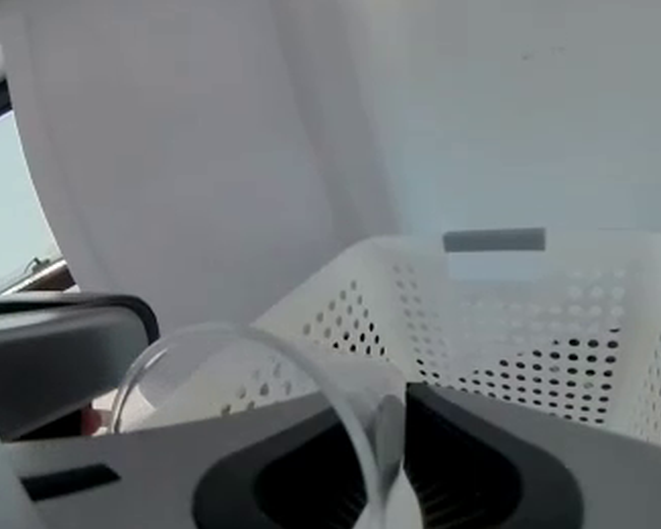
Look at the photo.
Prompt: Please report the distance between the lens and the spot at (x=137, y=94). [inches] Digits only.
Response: 38.1

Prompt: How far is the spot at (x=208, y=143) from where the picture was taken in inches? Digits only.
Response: 43.5

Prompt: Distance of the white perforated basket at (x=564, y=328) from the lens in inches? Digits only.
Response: 7.7

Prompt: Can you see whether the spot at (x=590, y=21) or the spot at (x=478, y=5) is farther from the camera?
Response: spot at (x=478, y=5)

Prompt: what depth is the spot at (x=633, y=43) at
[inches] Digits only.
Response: 7.4

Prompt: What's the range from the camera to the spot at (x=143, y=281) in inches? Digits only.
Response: 44.8

